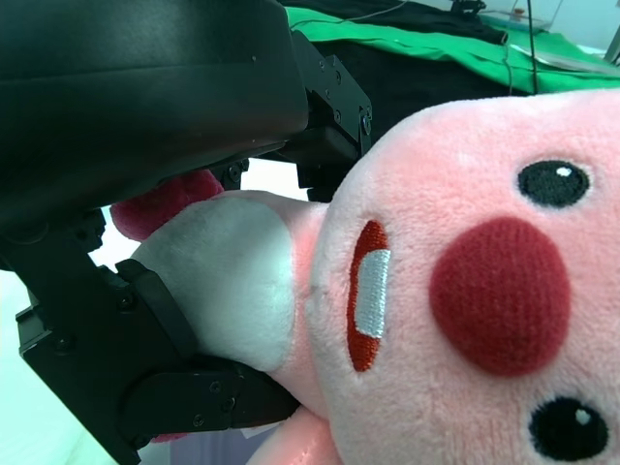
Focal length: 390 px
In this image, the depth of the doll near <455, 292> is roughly 61 millimetres.
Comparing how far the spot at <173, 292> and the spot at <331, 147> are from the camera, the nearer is the spot at <173, 292>.
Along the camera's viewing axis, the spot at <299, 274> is 86 millimetres out.
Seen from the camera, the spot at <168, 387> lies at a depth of 84 millimetres.
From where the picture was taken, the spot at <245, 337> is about 87 millimetres away.
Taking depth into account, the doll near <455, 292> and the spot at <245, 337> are 48 millimetres apart.
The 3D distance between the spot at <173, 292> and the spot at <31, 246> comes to 30 millimetres.
